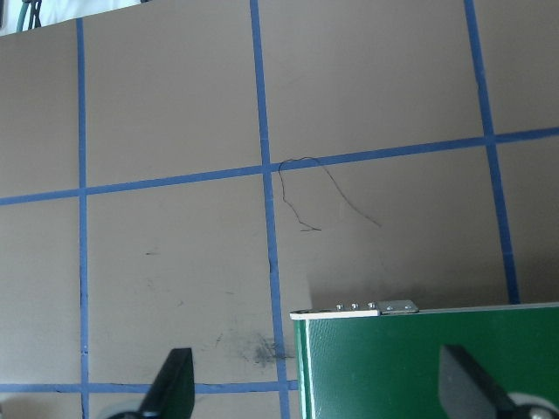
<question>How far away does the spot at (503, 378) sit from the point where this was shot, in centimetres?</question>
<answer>Approximately 33.6 cm.</answer>
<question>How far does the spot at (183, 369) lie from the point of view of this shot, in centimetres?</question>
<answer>Approximately 13.1 cm.</answer>
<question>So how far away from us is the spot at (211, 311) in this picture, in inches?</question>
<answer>Approximately 18.2 in.</answer>
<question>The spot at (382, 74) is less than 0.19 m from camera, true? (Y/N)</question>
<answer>N.</answer>
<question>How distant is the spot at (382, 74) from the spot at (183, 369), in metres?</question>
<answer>Approximately 0.406 m.</answer>
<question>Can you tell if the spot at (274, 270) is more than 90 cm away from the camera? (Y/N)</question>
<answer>N.</answer>
